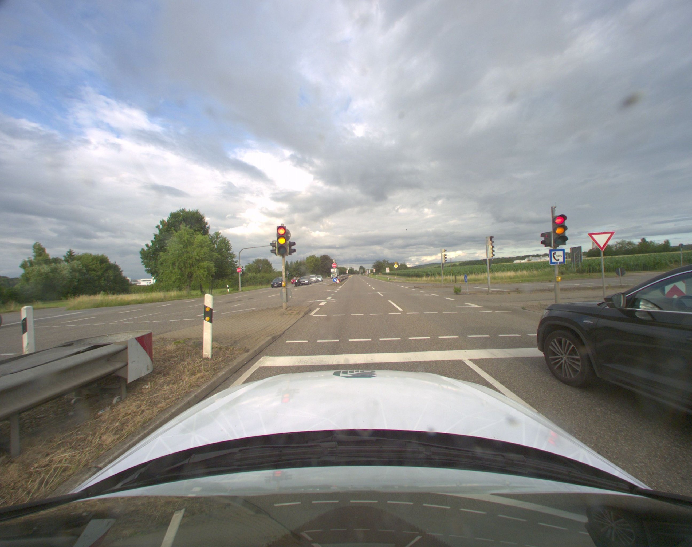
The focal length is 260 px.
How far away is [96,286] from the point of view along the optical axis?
7602cm

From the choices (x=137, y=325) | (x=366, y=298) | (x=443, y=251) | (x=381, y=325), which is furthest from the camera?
(x=443, y=251)

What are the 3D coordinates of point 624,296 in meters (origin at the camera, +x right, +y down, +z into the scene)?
(2.98, 0.26, 2.82)

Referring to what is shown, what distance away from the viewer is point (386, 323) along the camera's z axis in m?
7.86

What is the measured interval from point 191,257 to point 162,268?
258 inches

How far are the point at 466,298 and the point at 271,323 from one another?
11.3 metres

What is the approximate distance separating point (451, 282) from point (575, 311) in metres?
31.0

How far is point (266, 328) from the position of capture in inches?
291

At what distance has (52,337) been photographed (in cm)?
834

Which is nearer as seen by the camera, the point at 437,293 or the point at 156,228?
the point at 437,293

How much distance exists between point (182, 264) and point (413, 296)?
27584 mm

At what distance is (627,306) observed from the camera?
107 inches

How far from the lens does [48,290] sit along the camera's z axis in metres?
65.7

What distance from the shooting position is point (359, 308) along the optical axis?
1149 cm

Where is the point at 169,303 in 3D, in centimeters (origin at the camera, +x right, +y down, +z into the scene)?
(-1441, 250, 2057)

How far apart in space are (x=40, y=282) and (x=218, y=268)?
64446mm

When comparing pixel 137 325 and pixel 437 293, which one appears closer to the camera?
pixel 137 325

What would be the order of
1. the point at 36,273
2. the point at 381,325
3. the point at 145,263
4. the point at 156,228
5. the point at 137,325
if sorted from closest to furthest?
the point at 381,325, the point at 137,325, the point at 145,263, the point at 156,228, the point at 36,273

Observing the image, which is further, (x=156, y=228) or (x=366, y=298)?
(x=156, y=228)

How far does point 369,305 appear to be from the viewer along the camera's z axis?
12490 mm

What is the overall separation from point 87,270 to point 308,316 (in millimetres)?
100238

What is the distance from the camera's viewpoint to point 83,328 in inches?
389

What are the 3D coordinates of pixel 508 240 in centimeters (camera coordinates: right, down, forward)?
(1062, -211, 1748)
